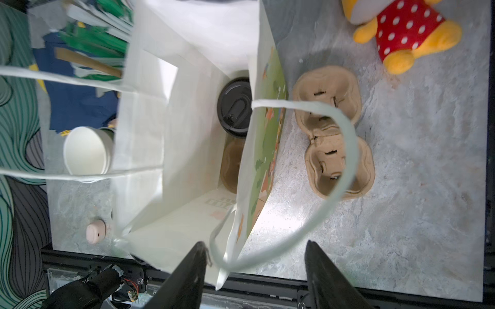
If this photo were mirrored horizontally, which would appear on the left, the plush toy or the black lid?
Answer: The plush toy
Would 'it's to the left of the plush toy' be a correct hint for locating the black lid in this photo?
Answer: Yes
